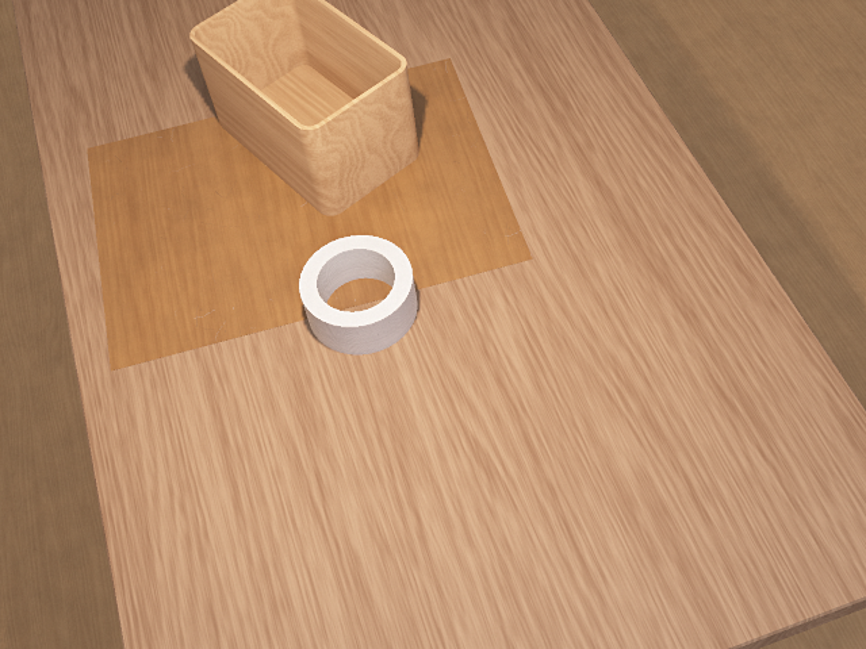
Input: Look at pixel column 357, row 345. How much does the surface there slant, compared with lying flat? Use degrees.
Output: 90
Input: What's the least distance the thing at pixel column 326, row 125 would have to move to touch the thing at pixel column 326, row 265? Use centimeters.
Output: 7.4
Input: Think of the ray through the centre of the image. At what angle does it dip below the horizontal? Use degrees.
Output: 55
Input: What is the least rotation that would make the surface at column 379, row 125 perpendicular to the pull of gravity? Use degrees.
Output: 90
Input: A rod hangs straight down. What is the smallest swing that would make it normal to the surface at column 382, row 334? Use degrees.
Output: 90
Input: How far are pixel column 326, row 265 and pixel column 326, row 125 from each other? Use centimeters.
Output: 13.6
